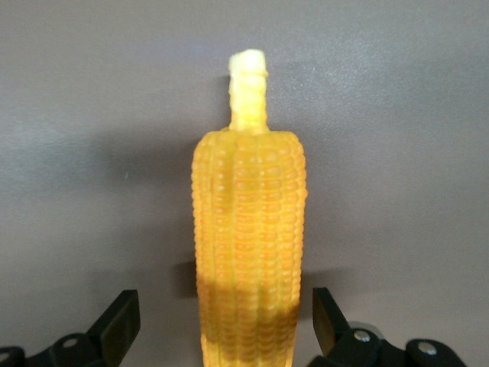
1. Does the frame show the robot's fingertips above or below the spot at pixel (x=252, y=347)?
above
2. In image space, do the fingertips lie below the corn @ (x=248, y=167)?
yes
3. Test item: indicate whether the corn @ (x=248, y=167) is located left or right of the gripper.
right
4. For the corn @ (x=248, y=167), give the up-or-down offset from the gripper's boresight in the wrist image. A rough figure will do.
3 inches up
